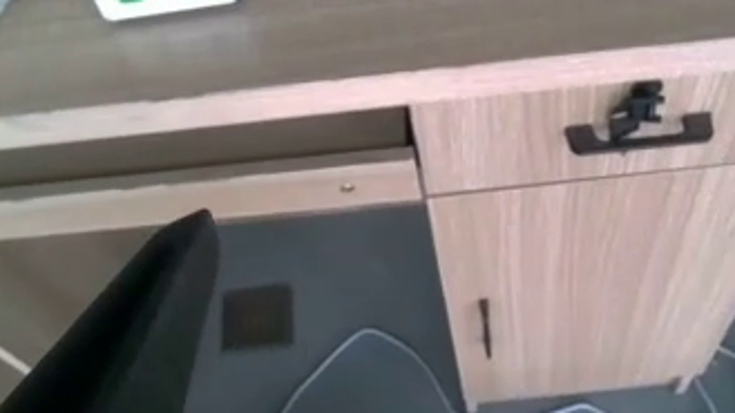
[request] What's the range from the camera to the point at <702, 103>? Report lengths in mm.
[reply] Around 503mm
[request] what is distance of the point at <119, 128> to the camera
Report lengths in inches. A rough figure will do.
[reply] Around 20in
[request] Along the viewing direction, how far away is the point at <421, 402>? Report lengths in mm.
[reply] Around 1050mm
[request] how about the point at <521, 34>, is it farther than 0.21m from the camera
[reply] Yep
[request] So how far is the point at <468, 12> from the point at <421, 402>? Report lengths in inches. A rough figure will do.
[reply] Around 28in
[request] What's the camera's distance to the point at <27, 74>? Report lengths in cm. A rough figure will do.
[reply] Around 52cm
